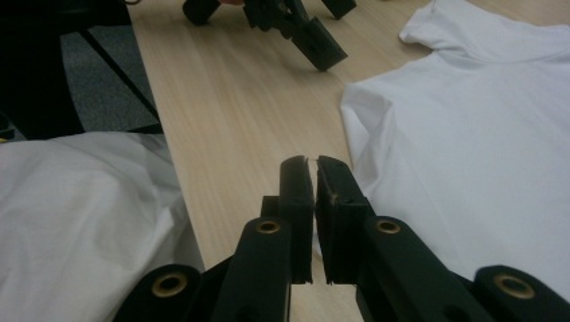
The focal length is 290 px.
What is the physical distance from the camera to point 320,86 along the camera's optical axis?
0.740 feet

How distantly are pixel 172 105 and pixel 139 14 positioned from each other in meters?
0.126

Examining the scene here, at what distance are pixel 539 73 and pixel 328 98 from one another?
189 millimetres

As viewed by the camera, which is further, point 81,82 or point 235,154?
point 81,82

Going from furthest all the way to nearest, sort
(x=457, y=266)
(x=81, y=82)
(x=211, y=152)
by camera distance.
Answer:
1. (x=81, y=82)
2. (x=211, y=152)
3. (x=457, y=266)

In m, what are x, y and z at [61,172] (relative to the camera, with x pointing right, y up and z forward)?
(-0.163, -0.009, 0.211)

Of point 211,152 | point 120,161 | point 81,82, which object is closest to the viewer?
point 211,152

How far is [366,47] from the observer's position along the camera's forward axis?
257 millimetres

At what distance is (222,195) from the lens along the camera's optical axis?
171 mm

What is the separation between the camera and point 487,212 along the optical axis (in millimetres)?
171

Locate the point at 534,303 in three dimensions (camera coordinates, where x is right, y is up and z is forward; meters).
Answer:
(0.043, -0.025, 0.050)

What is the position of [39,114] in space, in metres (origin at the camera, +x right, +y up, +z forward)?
(-0.277, 0.052, 0.328)

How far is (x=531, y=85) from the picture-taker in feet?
0.778

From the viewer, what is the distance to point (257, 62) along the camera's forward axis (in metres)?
0.238

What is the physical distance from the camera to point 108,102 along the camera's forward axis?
102.4cm

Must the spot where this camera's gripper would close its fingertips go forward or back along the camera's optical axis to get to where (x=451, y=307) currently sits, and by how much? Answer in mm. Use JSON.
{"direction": "back", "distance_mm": 64}

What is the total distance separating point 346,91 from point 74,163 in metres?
0.213

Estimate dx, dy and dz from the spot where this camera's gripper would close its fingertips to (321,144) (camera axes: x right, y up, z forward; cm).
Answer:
(1.6, 1.8, 8.2)

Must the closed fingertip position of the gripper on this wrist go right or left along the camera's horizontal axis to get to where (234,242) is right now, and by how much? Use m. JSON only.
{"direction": "left", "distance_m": 0.035}

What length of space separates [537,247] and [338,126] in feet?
0.434

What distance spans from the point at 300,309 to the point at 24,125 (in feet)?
1.220

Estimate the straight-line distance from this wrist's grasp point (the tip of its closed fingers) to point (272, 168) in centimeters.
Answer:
7.1

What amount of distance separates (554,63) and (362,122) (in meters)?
0.199

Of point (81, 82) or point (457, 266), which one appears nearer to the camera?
point (457, 266)

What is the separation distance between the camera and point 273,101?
21.5 cm

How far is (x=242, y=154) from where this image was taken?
187 millimetres

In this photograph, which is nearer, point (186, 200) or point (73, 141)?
point (186, 200)
